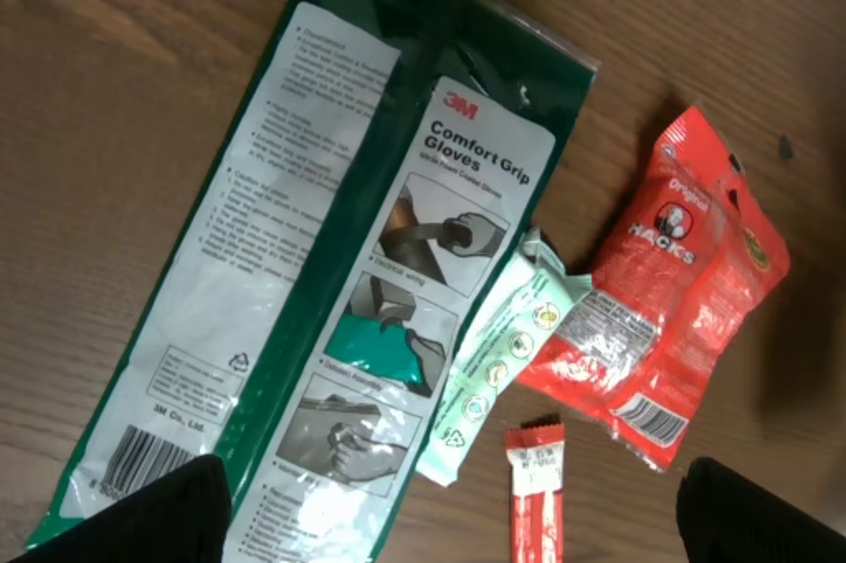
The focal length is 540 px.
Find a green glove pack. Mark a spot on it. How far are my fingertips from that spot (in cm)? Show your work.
Where the fingertips would meet: at (444, 487), depth ~ 9.5 cm
Green glove pack: at (316, 298), depth ~ 22.9 cm
Forward = object depth - fingertip depth = 22.9 - 9.5 = 13.4 cm
Right of the fingertips ~ -5.6 cm
Down from the fingertips ~ -3.4 cm
Total distance = sqrt(forward**2 + right**2 + down**2) = sqrt(13.4**2 + (-5.6)**2 + (-3.4)**2) = 14.9 cm
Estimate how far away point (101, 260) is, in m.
0.226
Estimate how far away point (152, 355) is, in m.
0.225
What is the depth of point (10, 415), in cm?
22.2
